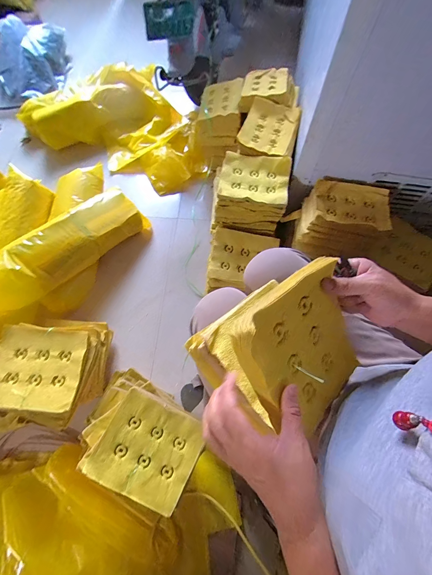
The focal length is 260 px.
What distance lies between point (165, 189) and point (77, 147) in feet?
1.613

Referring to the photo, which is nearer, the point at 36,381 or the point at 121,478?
the point at 121,478

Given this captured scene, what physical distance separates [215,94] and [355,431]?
3.665 ft

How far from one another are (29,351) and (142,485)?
38.2 centimetres

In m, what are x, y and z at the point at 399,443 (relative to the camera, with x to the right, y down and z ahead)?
(0.166, 0.141, 0.237)

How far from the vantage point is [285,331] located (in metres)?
0.312

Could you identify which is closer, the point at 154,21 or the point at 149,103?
the point at 154,21

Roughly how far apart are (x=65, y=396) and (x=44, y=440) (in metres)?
0.327

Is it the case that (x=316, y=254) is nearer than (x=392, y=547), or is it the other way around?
(x=392, y=547)

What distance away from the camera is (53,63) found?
4.761ft

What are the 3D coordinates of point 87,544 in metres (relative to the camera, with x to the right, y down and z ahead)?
(-0.300, 0.600, 0.613)

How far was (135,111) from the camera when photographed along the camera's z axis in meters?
1.235

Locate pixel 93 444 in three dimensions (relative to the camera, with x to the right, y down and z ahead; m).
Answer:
(-0.251, 0.322, 0.541)

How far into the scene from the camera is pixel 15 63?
1324mm

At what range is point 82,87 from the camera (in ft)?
4.212

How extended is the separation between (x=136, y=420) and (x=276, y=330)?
39.5 centimetres

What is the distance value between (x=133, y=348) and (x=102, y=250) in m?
0.346

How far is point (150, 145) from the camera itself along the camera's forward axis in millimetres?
1143

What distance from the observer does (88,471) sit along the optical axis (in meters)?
0.488

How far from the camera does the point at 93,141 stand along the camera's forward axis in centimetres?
120.4

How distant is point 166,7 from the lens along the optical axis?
0.924 metres

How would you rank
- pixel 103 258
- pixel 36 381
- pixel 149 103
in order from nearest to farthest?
pixel 36 381
pixel 103 258
pixel 149 103

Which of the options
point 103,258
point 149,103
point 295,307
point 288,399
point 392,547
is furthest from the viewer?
point 149,103
